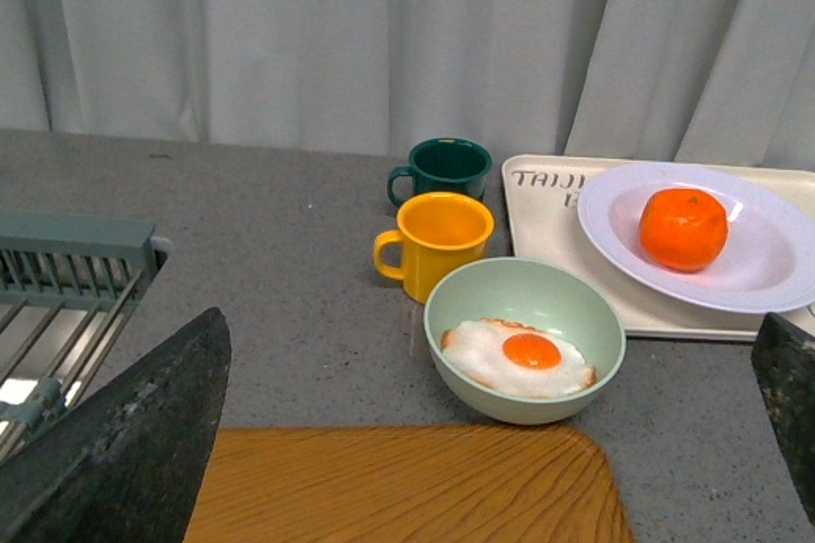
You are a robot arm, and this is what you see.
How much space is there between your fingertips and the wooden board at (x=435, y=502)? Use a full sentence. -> Distance from the claw tips to the wooden board at (x=435, y=502) is estimated at 29.7 centimetres.
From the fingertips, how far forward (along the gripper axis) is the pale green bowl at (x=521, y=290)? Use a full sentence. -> In the pointing direction, the distance still to close between the jaws and the pale green bowl at (x=521, y=290) is 31.3 centimetres.
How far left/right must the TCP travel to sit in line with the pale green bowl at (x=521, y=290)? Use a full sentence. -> Relative to the jaws, the side-to-side position of the pale green bowl at (x=521, y=290) is 6.2 centimetres to the right.
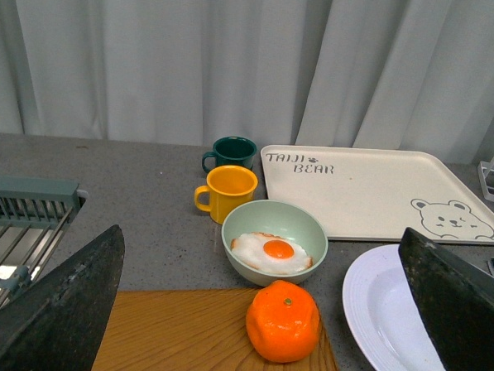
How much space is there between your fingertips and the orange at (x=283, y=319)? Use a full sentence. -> Distance from the claw tips to the orange at (x=283, y=319) is estimated at 24.7 centimetres.
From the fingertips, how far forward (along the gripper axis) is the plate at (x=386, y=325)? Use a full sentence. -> In the pointing direction, the distance still to close between the jaws and the plate at (x=386, y=325) is 16.5 centimetres.
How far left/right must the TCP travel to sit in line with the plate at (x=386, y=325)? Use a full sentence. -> Relative to the jaws, the side-to-side position of the plate at (x=386, y=325) is 17.5 centimetres to the right.
